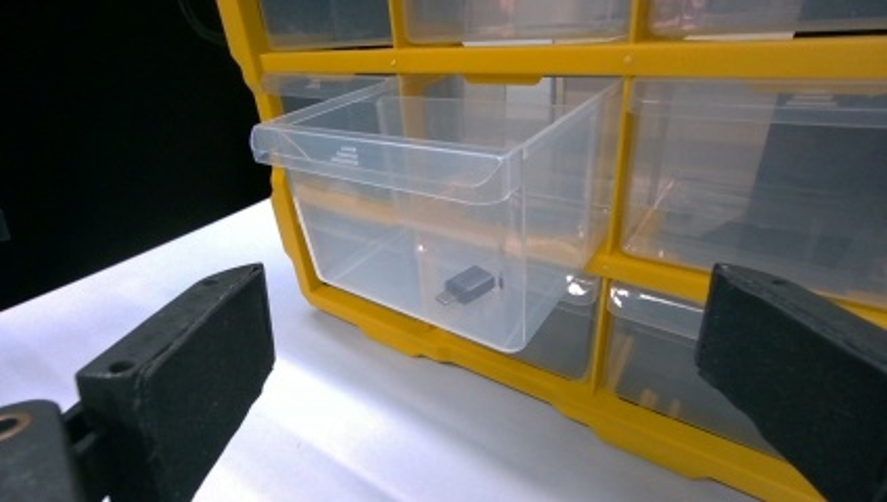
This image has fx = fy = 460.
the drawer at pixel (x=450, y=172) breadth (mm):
142
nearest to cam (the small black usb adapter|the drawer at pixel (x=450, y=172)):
drawer
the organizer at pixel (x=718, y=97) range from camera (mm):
165
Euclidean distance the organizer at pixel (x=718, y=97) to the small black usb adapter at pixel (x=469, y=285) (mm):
115
